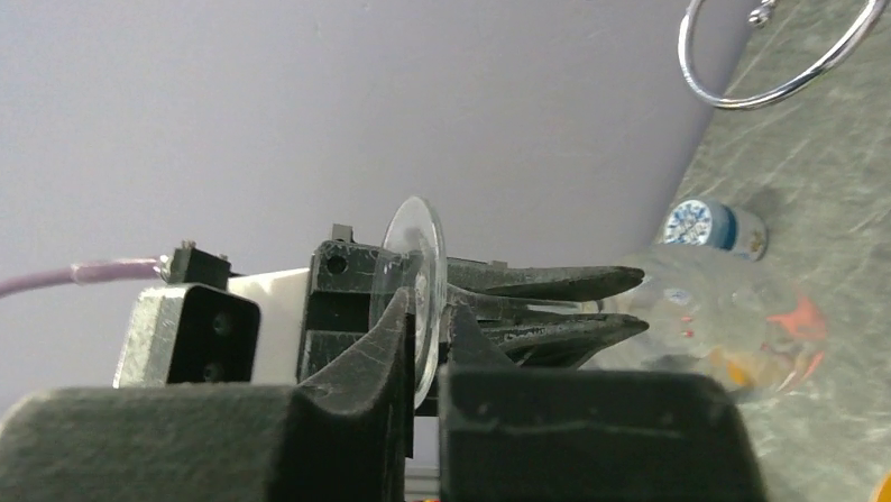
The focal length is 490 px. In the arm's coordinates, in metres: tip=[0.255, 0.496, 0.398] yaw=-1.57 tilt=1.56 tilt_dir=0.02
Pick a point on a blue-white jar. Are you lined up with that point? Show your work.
Blue-white jar: at (714, 225)
Going straight down, the gripper lands at: (584, 332)
Gap right in the image ≈ -0.108 m (as if seen from straight overhead; perspective puts the point's pixel right of the landing spot)
Gap up in the image ≈ 0.220 m
Image right, in the arm's axes = (cos(yaw), sin(yaw)) = (cos(-1.57), sin(-1.57)) = (0.001, -1.000)
Image up, in the arm's axes = (-sin(yaw), cos(yaw)) = (1.000, 0.001)
Move = gap right × image right + gap up × image up = -0.108 × (0.001, -1.000) + 0.220 × (1.000, 0.001) = (0.220, 0.108) m
Target = tip + move = (0.255, 0.496) + (0.220, 0.108) = (0.475, 0.604) m
Length of the move = √(0.220² + 0.108²) = 0.245 m
Lined up (within 0.02 m)? 0.245 ≥ 0.02, so no
